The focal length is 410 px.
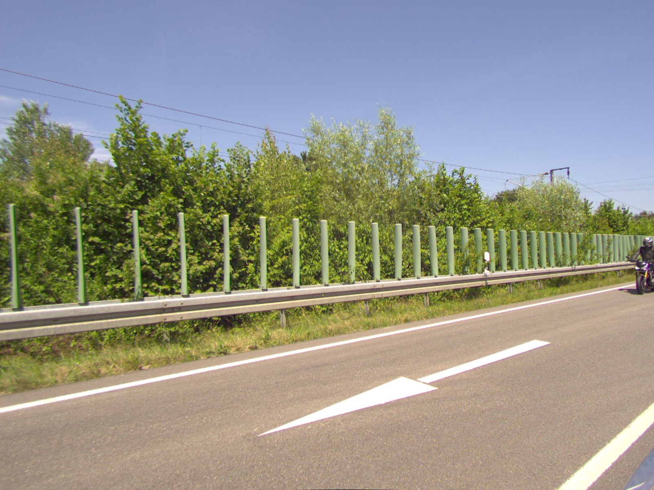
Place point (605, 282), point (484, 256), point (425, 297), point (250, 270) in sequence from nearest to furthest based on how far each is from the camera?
point (250, 270), point (425, 297), point (484, 256), point (605, 282)

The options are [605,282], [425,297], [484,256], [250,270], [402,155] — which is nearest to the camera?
[250,270]

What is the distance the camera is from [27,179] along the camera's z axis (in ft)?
24.2

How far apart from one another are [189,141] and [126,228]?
2.34 meters

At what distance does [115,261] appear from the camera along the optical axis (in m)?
7.63

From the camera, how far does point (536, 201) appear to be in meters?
21.3

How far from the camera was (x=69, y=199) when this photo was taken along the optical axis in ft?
24.2

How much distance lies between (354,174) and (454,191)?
12.3ft

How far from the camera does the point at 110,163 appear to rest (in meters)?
7.98

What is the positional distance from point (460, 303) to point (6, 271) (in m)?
8.75

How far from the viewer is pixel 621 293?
1188 centimetres

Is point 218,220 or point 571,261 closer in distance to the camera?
point 218,220

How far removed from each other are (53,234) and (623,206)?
30.1m

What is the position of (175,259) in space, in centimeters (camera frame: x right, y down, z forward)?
(-300, 27, 824)

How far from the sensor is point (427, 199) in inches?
537

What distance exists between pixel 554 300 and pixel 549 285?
3.77 meters

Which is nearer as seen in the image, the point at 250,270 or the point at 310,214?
the point at 250,270

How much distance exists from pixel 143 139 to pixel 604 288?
14.2 metres

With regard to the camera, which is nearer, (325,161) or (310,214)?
(310,214)

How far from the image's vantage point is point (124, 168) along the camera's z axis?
8.30 meters

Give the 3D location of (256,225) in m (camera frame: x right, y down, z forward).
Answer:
(-1.50, -0.40, 8.79)

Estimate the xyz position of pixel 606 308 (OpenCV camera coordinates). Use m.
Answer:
(6.47, 1.41, 9.07)

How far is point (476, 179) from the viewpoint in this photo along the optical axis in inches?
582
